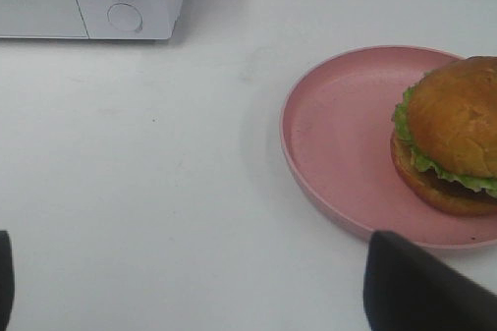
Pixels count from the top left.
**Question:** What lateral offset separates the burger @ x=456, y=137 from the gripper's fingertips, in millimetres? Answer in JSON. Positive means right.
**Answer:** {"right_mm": 178}

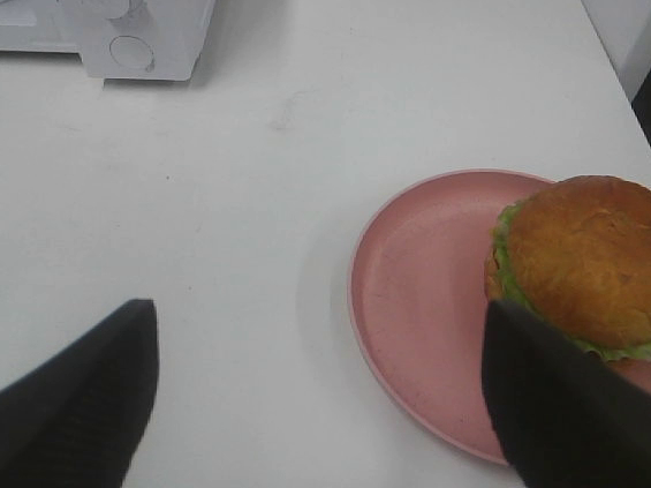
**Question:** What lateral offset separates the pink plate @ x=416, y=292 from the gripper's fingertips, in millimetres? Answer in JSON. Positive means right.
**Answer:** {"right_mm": 67}

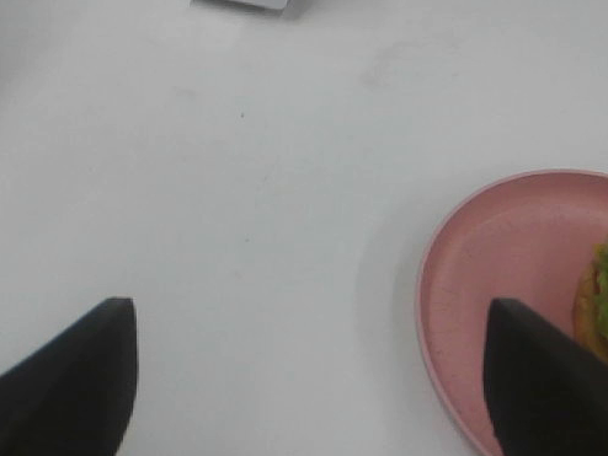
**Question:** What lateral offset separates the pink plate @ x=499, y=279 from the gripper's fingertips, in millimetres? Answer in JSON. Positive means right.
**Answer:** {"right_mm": 116}

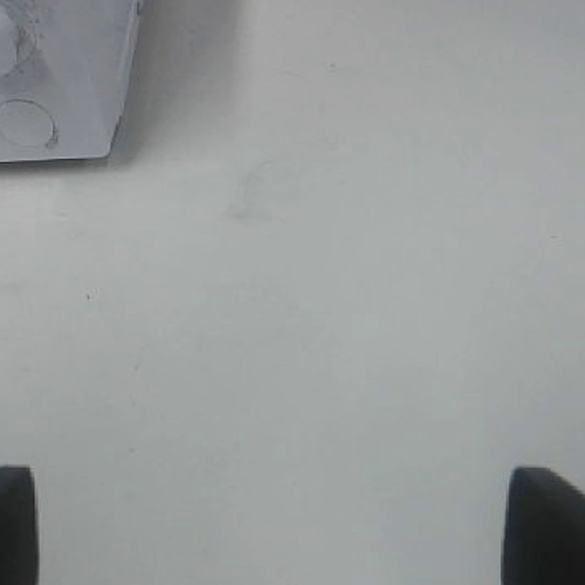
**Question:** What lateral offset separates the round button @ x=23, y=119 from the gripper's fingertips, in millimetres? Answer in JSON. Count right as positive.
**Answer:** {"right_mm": -141}

